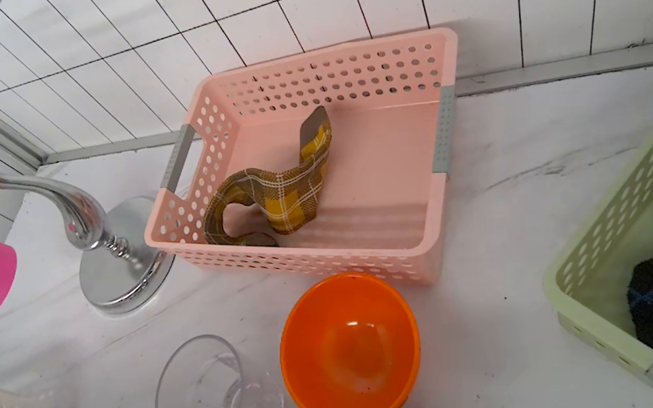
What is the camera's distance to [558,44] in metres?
0.469

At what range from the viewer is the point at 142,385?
0.475 metres

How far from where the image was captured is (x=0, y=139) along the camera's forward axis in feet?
2.464

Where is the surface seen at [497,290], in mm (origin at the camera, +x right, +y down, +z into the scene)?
(135, 65, 390)

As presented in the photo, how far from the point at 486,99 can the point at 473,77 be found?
5.0 cm

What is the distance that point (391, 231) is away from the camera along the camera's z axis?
17.61 inches

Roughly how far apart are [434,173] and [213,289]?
27.3 centimetres

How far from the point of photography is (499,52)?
1.595 ft

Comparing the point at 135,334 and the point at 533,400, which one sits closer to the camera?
the point at 533,400

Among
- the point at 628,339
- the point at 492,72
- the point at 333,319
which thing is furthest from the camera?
the point at 492,72

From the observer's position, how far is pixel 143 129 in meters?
0.693

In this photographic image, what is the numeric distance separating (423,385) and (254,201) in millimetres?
245

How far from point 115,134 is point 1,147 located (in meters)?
0.235

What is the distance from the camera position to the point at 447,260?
417mm

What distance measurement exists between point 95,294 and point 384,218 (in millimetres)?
364

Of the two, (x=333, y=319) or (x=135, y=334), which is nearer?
(x=333, y=319)

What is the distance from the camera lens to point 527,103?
458 millimetres

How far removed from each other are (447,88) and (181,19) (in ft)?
0.995

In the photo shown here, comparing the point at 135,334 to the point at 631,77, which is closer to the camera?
the point at 631,77

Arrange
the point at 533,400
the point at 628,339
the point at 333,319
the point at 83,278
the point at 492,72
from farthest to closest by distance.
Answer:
the point at 83,278
the point at 492,72
the point at 333,319
the point at 533,400
the point at 628,339

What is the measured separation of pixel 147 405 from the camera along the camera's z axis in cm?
46.1

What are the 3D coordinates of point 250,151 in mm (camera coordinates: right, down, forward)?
(-100, -62, 571)

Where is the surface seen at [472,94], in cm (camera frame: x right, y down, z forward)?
(14.9, -10.7, 50.4)
